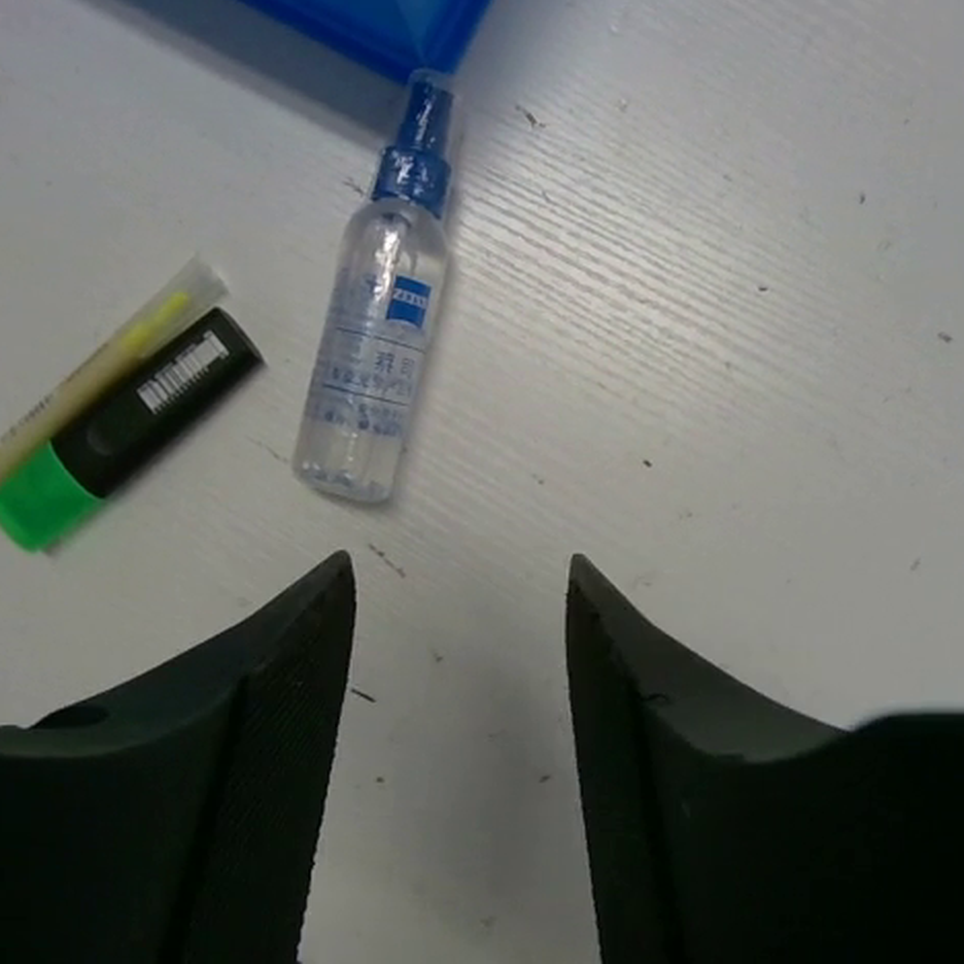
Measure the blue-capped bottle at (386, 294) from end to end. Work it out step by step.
True span ≈ 13.1 cm
Edge pixels: (340, 494), (437, 75)
Span in pixels = √((437 − 340)² + (494 − 75)²) = 430 px
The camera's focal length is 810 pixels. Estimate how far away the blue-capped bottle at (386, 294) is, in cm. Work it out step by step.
Distance from the camera = focal length × true span ÷ span in pixels = 810 × 13.1 ÷ 430 = 24.7 cm
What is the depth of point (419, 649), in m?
0.275
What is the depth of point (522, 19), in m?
0.260
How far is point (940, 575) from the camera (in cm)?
25.9
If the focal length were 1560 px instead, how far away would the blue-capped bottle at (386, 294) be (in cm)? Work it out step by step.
Distance from the camera = focal length × true span ÷ span in pixels = 1560 × 13.1 ÷ 430 = 47.5 cm
